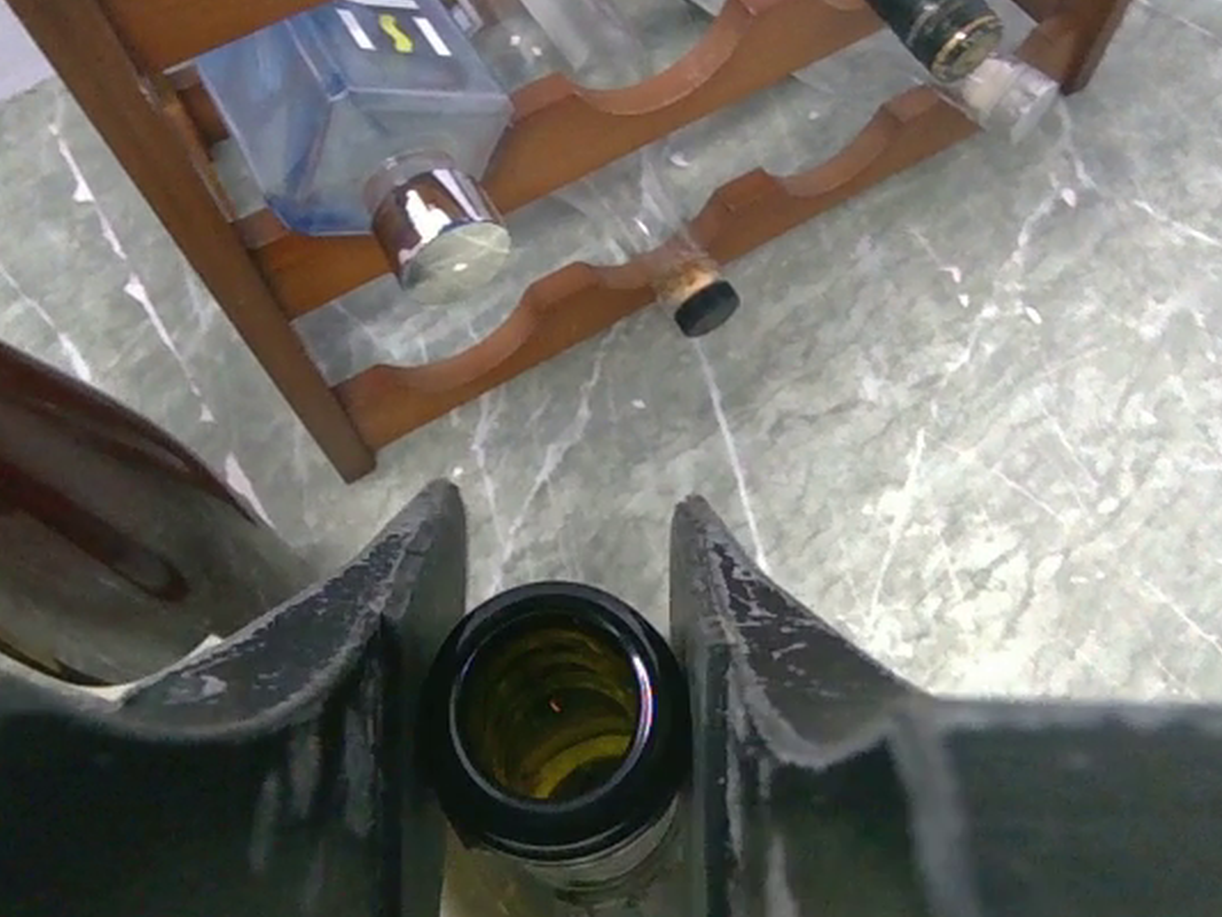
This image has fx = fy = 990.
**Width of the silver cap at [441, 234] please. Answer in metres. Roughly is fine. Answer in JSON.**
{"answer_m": 0.03}

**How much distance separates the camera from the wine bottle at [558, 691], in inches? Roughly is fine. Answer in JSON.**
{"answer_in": 5}

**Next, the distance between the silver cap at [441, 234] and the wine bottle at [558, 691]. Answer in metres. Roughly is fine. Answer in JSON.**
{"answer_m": 0.17}

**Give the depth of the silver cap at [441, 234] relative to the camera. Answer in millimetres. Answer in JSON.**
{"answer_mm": 263}

